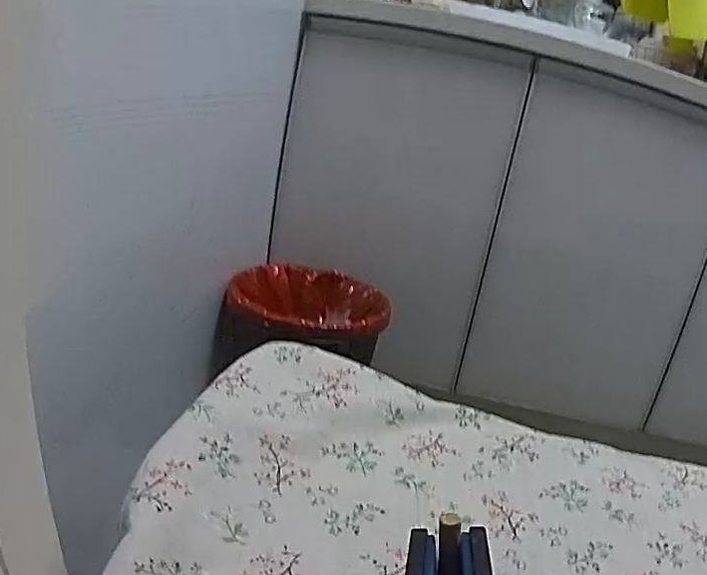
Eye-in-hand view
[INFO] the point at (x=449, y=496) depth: 50.6 centimeters
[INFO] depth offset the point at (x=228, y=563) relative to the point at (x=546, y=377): -73.8 centimeters
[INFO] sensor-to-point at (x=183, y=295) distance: 80.7 centimeters
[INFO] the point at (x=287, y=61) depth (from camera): 100.8 centimeters
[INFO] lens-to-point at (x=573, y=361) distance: 111.6 centimeters
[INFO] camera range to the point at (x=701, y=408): 109.4 centimeters
